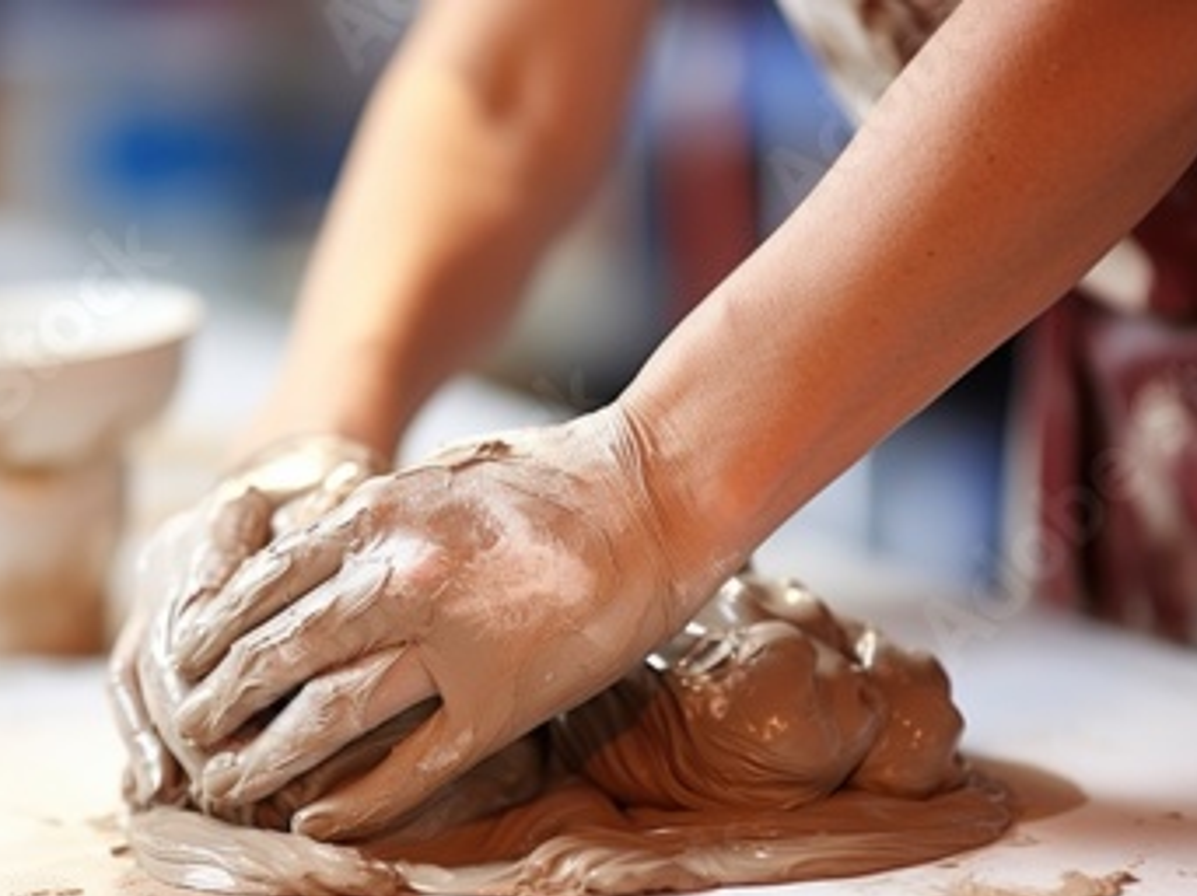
1. Give an estimate of the overall length of the lump of wet clay.
0.26 m
2. Compare the lump of wet clay with the ceramic bowl located at x=5, y=446: which one is closer to the camera?
the lump of wet clay
3. Q: distance between the lump of wet clay located at x=649, y=782 and the ceramic bowl located at x=5, y=446?
0.33 m
